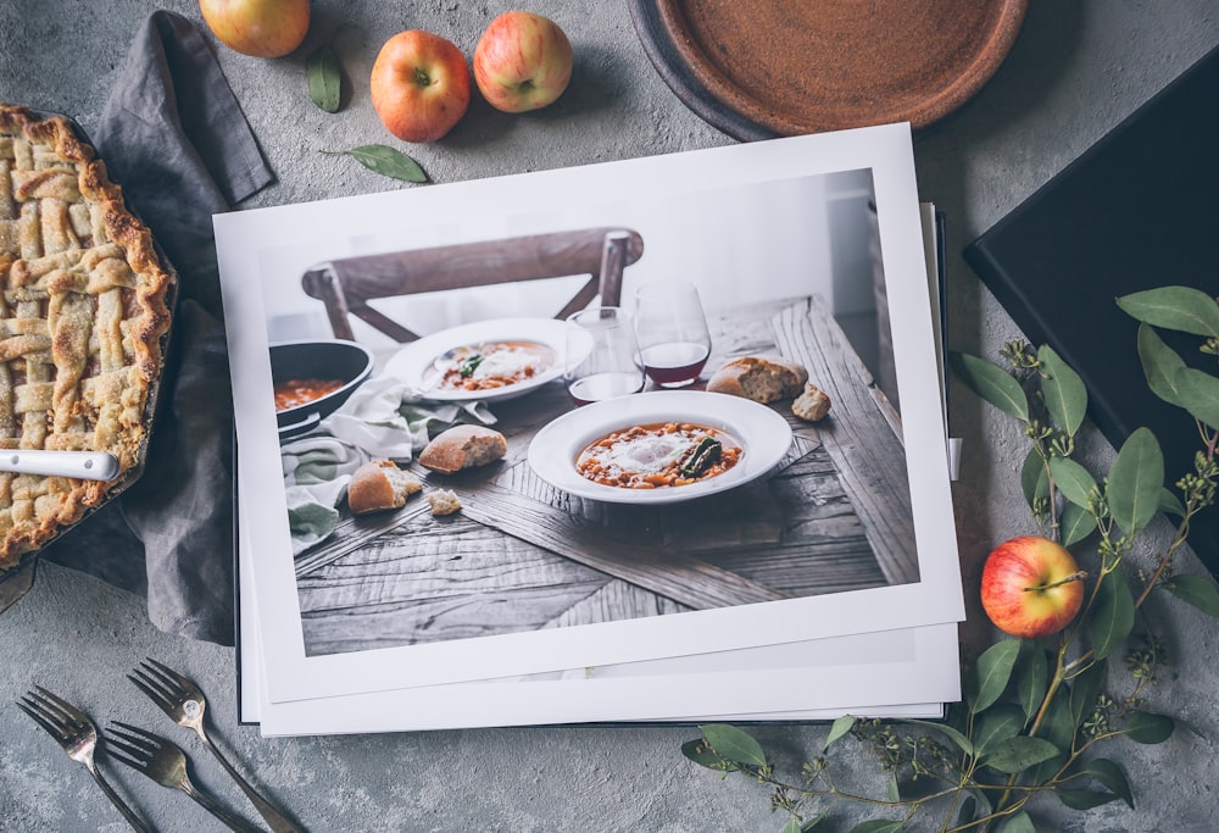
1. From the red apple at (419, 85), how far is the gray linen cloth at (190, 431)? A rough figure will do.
roughly 249 mm
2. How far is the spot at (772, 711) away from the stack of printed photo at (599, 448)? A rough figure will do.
roughly 193 mm
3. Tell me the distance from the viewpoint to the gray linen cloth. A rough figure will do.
roughly 541 mm
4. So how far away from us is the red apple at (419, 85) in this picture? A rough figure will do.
roughly 535 mm
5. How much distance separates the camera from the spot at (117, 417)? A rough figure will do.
roughly 505 mm
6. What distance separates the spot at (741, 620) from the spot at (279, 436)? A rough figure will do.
roughly 309 mm
